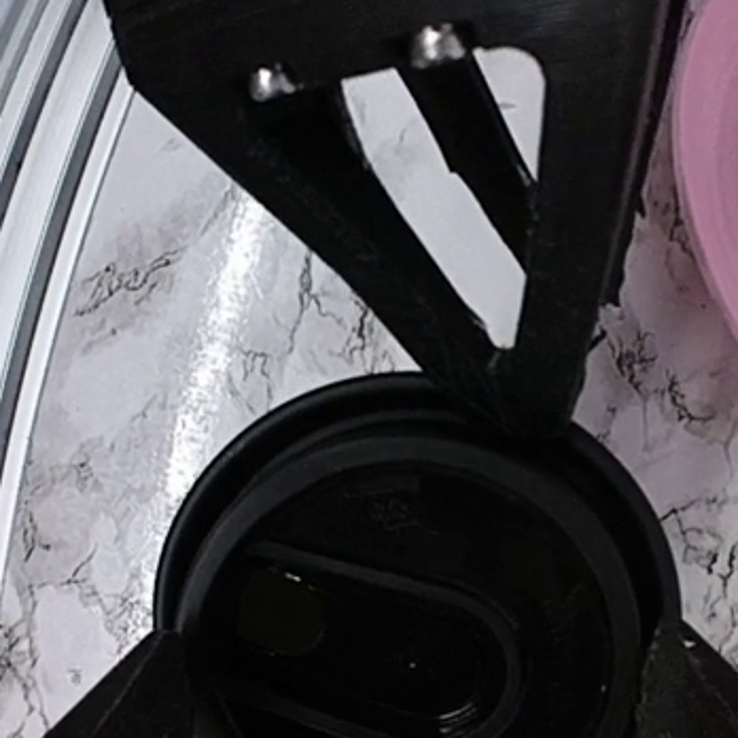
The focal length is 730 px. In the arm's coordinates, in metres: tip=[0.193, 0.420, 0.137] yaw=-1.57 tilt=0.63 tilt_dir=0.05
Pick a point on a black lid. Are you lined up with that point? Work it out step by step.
Black lid: at (416, 599)
Spot straight below the gripper: (421, 642)
Gap right in the image ≈ -0.001 m
Gap up in the image ≈ 0.008 m
Image right, in the arm's axes = (cos(yaw), sin(yaw)) = (cos(-1.57), sin(-1.57)) = (0.001, -1.000)
Image up, in the arm's axes = (-sin(yaw), cos(yaw)) = (1.000, 0.001)
Move = gap right · image right + gap up · image up = -0.001 · (0.001, -1.000) + 0.008 · (1.000, 0.001) = (0.008, 0.001) m
Target = tip + move = (0.193, 0.420) + (0.008, 0.001) = (0.201, 0.421) m
Length of the move = √(0.008² + 0.001²) = 0.008 m
Lined up (within 0.02 m)? 0.008 < 0.02, so yes
